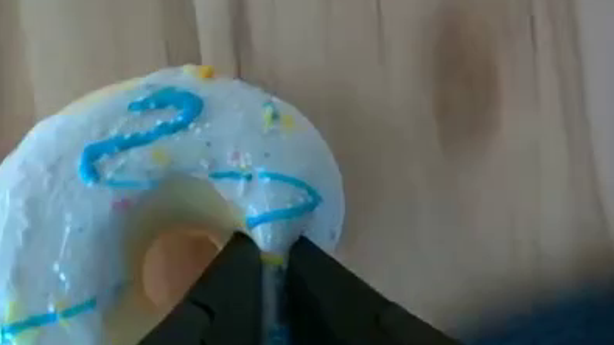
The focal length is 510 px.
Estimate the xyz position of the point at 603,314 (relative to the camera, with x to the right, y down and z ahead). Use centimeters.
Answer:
(7.7, 3.8, 14.4)

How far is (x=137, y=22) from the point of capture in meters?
0.127

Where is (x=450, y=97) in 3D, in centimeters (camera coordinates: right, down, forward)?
(3.7, -2.0, 13.8)

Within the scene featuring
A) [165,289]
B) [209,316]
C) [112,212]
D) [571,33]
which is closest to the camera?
[209,316]

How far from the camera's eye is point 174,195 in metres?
0.099

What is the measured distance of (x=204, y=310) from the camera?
0.069 meters

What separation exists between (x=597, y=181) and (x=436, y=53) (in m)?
0.054

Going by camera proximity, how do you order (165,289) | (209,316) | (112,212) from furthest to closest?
(165,289) > (112,212) > (209,316)

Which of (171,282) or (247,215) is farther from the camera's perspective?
(171,282)

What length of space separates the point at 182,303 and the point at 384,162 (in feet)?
0.258

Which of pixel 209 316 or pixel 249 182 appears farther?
pixel 249 182

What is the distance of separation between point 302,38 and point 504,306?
3.51 inches

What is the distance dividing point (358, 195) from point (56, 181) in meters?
0.076

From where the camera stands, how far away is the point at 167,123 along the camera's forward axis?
9.8 centimetres

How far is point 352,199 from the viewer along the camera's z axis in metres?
0.136

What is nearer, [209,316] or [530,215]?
[209,316]

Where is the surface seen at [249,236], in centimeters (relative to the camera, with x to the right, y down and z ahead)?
(-1.2, 1.3, 10.2)

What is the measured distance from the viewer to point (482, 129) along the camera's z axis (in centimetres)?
13.9

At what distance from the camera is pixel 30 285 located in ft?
0.291

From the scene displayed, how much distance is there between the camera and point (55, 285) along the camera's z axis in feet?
0.295

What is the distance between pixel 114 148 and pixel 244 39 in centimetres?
5.1

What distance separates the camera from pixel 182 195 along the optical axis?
0.099 meters
